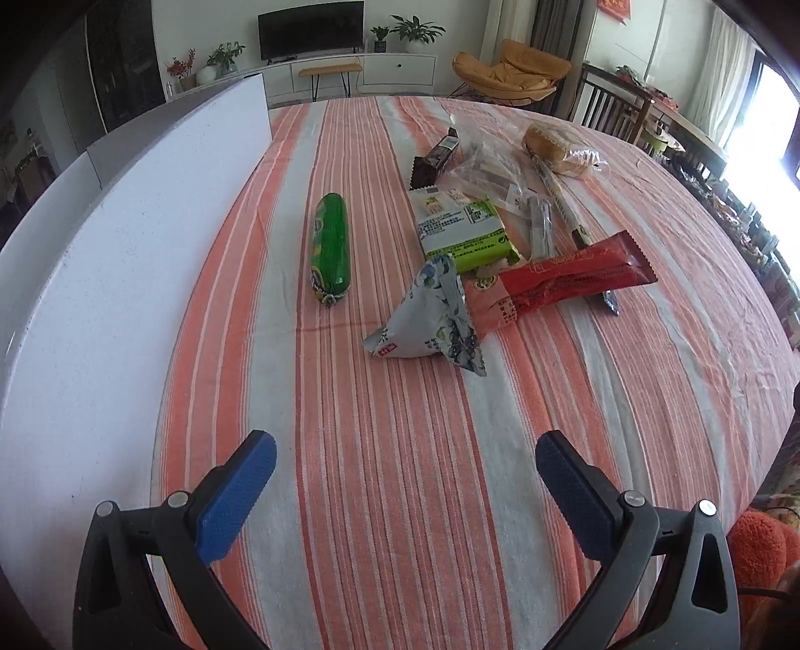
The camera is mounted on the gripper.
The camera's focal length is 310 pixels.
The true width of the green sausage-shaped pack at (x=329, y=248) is 2.4 cm.
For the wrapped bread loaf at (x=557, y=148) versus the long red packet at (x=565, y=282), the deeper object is the wrapped bread loaf.
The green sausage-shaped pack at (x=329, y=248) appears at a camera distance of 16.9 cm.
